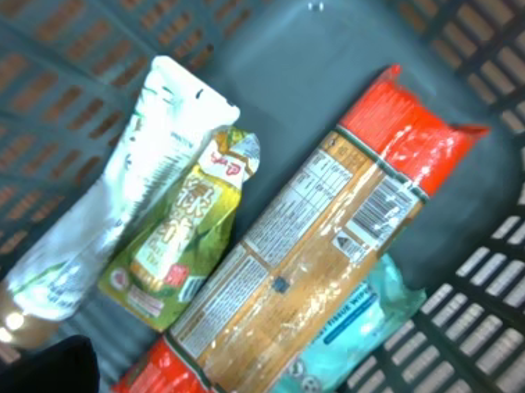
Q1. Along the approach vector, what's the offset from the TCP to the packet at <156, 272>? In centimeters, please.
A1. 16.2 centimetres from the fingertips.

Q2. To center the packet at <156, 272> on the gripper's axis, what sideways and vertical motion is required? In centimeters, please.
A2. You'd move 10.6 centimetres left and 9.1 centimetres down.

